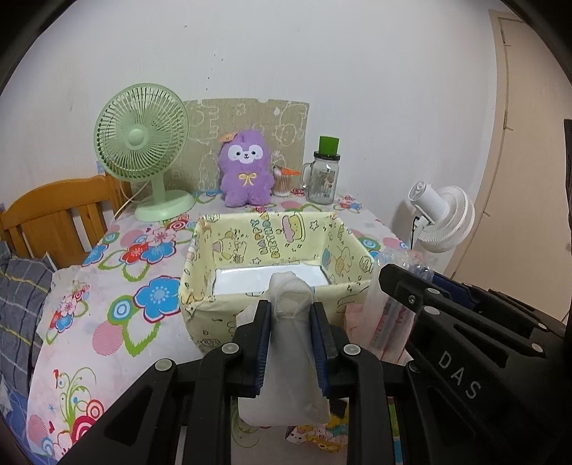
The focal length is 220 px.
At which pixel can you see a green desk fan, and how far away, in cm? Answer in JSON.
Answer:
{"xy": [143, 150], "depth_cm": 33.6}

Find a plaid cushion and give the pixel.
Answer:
(21,304)

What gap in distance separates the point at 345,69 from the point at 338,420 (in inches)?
32.51

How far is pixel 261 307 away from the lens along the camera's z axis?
10.6 cm

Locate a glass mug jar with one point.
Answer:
(322, 175)

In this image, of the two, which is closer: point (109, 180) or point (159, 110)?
point (159, 110)

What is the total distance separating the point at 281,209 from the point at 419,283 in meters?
0.471

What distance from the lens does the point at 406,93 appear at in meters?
0.574

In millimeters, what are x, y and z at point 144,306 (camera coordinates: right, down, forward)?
(-208, 81, 262)

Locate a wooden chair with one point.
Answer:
[54, 210]

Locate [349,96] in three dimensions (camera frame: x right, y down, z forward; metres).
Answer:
(0.196, -0.495, 0.563)

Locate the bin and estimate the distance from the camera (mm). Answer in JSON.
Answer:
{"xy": [275, 246], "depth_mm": 325}

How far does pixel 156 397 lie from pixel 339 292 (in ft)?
0.553

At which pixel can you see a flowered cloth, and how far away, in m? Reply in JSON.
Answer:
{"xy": [118, 286], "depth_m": 0.281}

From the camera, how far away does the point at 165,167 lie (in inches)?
15.96

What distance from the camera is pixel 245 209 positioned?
54.3 cm

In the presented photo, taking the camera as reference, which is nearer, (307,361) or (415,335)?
(415,335)

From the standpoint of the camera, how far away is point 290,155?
646 mm

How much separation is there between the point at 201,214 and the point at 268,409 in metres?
0.487

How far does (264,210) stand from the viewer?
1.781 ft

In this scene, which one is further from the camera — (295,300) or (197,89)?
(197,89)

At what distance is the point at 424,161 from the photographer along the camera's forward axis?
2.484 ft

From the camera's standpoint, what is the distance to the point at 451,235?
0.623 metres
